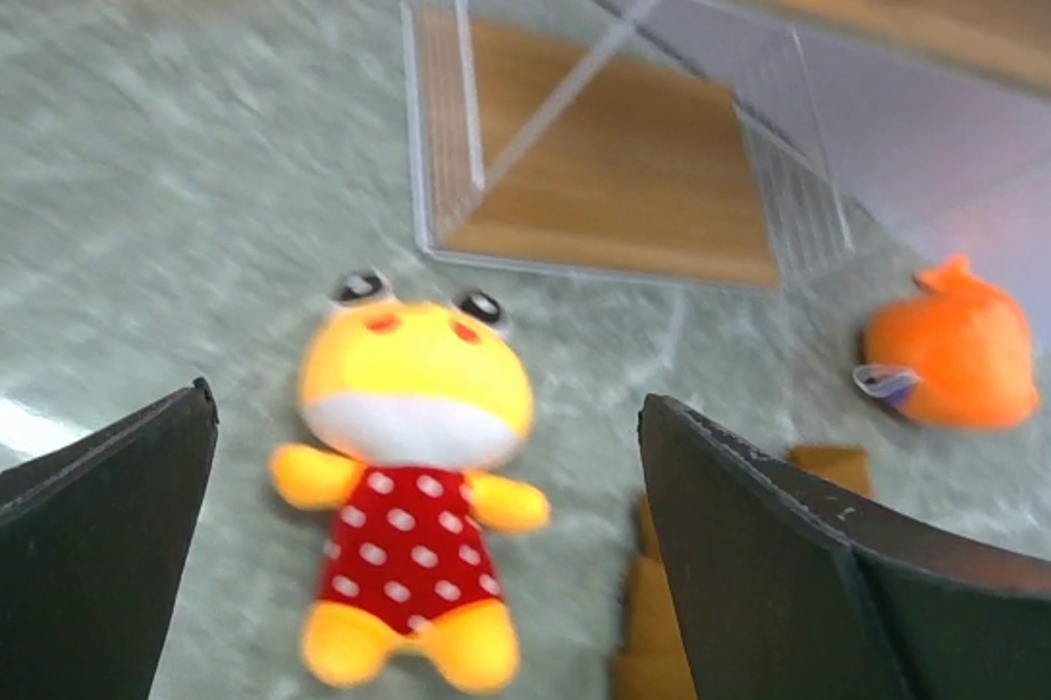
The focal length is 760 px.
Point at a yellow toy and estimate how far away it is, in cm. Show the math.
Pixel: (413, 386)
Edge pixels: (403, 649), (418, 303)
Span in the image = sqrt((418 - 403)**2 + (649 - 303)**2) = 346 px
Real span ~ 16.2 cm
Depth = focal length * real span / span in the image = 760 * 16.2 / 346 = 35.6 cm
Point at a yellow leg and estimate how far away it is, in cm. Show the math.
Pixel: (350, 643)
Edge pixels: (305, 628), (383, 666)
Span in the image = sqrt((383 - 305)**2 + (666 - 628)**2) = 87 px
Real span ~ 3.9 cm
Depth = focal length * real span / span in the image = 760 * 3.9 / 87 = 34.1 cm
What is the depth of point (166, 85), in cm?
44.2
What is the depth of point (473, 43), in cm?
54.1
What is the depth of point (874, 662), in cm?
6.5
